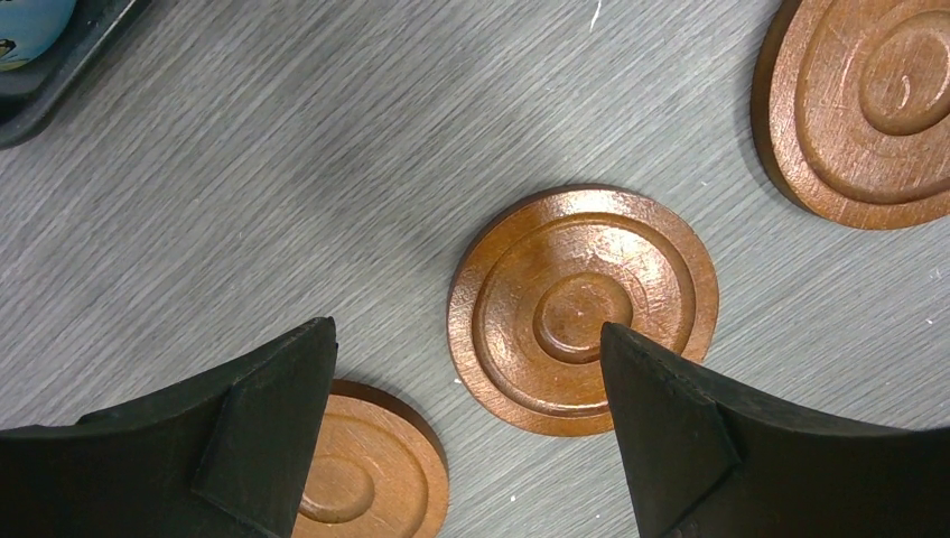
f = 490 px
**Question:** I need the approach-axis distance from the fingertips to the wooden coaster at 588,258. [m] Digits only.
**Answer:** 0.042

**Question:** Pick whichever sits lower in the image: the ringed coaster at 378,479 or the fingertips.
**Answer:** the ringed coaster at 378,479

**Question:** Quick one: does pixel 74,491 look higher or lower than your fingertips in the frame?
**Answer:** lower

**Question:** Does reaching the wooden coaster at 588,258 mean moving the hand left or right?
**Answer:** right

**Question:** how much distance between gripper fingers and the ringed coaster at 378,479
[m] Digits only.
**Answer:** 0.113

